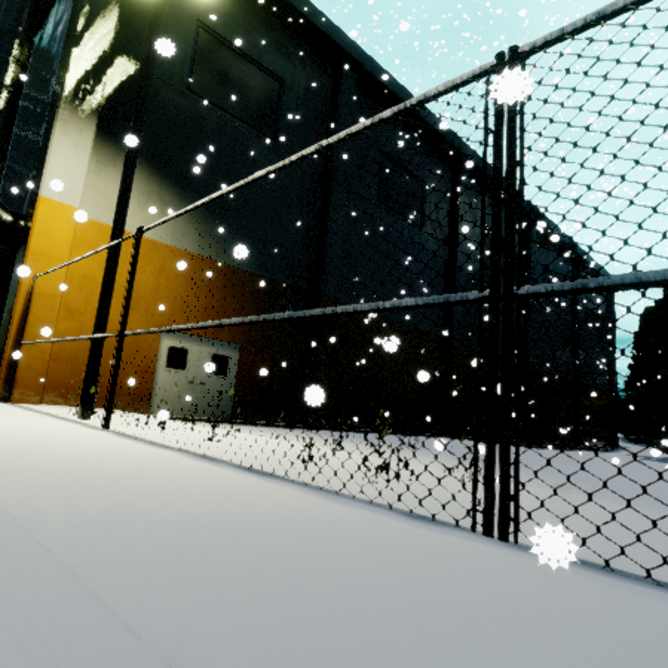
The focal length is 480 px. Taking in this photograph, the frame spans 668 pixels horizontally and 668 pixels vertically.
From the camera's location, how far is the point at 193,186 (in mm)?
14607

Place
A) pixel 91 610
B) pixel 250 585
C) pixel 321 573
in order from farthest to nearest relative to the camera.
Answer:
pixel 321 573, pixel 250 585, pixel 91 610

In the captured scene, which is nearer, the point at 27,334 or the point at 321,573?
the point at 321,573

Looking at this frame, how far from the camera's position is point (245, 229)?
52.9ft

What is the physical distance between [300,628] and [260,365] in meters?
15.3

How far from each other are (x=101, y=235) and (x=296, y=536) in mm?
12461

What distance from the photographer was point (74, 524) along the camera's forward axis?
1.99 m

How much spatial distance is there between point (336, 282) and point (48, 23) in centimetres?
1535

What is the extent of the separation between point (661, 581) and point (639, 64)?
8.28ft

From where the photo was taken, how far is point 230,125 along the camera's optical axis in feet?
51.7

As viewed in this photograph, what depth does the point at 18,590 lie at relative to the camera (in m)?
1.21

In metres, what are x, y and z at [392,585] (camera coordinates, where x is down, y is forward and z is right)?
(0.90, 1.77, 0.20)

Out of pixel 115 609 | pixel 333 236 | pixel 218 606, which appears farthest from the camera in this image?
pixel 333 236

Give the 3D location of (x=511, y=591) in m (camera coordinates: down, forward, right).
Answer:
(0.96, 1.89, 0.65)

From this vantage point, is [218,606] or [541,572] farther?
[541,572]

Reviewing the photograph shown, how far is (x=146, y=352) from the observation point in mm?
13271

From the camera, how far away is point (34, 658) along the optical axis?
0.93m

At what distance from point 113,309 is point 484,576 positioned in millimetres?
12619

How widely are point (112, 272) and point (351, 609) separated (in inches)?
322

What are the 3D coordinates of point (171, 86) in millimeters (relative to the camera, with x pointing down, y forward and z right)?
(-7737, 14109, -5107)

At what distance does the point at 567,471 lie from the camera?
35.4ft

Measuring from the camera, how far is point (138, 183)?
1323 centimetres
